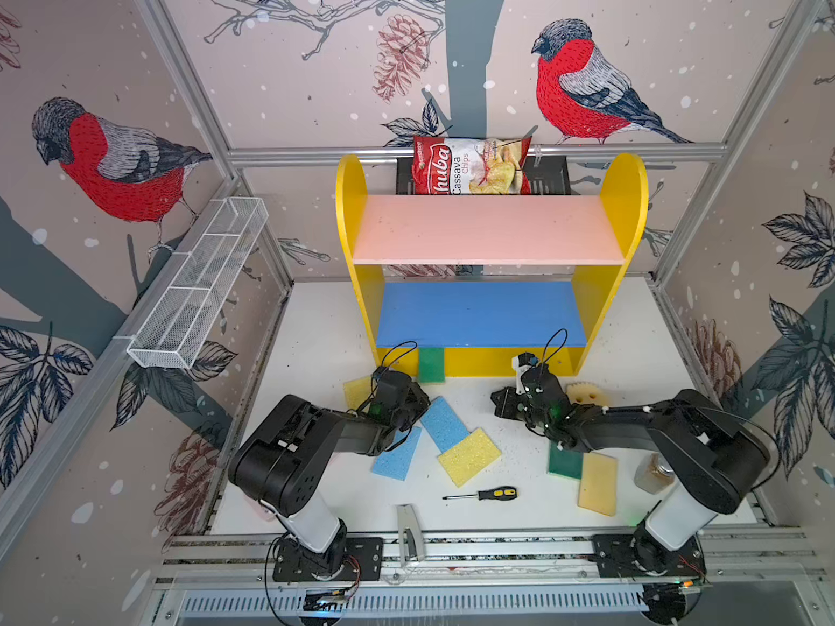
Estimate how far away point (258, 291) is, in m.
1.15
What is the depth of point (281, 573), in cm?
73.0
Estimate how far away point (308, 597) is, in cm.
72.0
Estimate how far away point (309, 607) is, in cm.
72.2
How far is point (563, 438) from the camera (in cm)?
68.9
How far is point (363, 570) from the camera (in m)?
0.73
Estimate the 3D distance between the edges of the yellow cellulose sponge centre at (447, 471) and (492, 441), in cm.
12.0
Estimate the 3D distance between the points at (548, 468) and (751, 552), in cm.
40.8
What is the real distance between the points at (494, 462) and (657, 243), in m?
0.82
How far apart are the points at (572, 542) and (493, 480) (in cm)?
18.8
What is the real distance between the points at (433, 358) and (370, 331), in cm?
21.9
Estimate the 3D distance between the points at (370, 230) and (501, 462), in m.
0.57
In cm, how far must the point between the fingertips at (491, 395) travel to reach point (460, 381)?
9.1
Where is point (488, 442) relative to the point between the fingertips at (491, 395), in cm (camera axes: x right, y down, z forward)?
-1.3, 9.5, -4.4
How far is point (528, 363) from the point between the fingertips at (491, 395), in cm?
14.0
